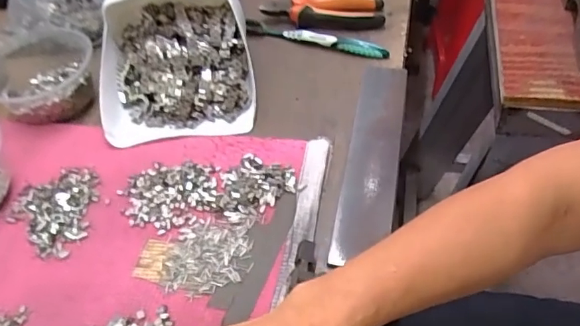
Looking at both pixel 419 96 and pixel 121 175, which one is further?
pixel 419 96

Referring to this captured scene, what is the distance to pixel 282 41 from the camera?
61.7 centimetres

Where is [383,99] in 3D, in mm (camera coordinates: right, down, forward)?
(99, -67, 518)

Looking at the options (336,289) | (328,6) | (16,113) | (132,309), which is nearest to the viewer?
(336,289)

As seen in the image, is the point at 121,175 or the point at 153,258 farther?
the point at 121,175

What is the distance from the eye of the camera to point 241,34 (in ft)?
1.808

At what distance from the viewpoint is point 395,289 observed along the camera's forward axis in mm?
320

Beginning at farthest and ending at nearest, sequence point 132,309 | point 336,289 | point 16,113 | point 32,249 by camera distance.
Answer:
point 16,113, point 32,249, point 132,309, point 336,289

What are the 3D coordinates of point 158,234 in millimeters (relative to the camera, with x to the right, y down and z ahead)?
(-110, 60, 443)

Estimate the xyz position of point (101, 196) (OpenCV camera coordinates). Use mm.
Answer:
(-168, 30, 477)

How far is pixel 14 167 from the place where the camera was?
1.659 feet

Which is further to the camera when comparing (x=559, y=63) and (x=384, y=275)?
(x=559, y=63)

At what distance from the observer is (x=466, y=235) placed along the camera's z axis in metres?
0.334

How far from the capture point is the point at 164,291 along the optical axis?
0.408 m

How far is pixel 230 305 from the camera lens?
39.3cm

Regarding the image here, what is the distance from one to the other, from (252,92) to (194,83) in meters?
0.059

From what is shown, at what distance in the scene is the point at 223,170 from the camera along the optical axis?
0.477 m

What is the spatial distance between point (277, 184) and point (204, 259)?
89mm

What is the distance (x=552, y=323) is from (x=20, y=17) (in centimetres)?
69.9

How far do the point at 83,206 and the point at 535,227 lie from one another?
14.88 inches

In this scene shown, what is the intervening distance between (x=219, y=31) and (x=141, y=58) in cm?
8.7

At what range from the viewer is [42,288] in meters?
0.424

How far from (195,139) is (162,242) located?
0.118m
